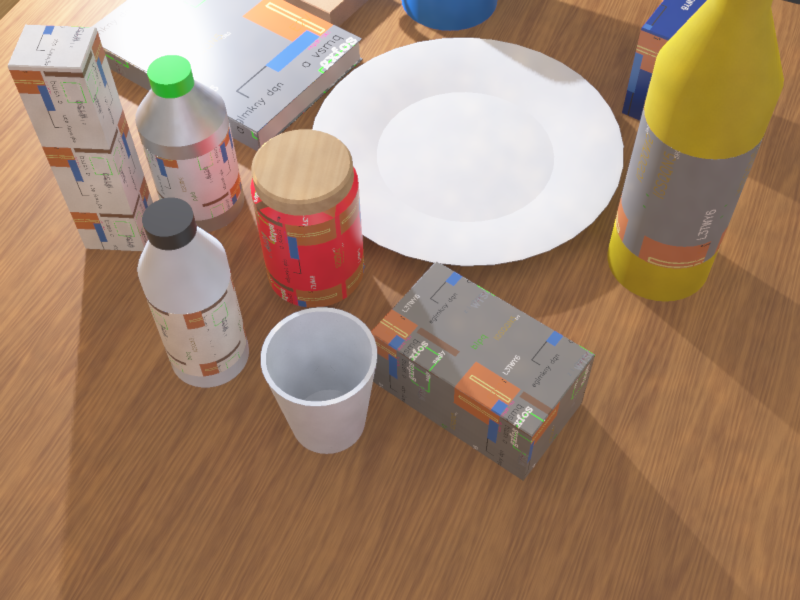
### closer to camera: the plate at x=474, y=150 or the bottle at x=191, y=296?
The bottle.

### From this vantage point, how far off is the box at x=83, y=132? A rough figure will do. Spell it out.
Sixty-seven centimetres.

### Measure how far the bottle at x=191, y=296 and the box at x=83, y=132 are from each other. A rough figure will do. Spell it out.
Fifteen centimetres.

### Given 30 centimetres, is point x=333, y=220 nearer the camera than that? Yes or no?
No.

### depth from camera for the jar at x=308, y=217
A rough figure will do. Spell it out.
Sixty-five centimetres.

